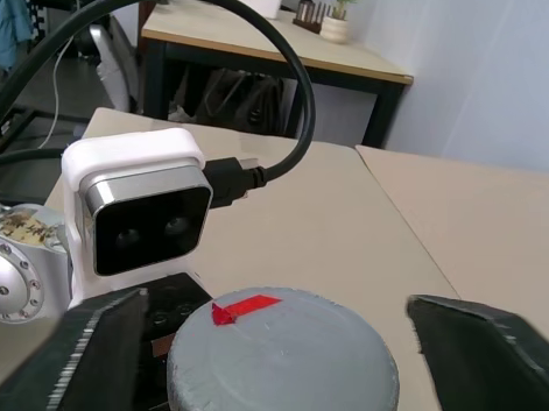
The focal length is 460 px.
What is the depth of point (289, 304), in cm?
11.2
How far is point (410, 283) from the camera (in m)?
0.471
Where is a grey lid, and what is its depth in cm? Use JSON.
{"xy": [281, 361], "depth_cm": 9.7}
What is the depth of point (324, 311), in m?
0.111
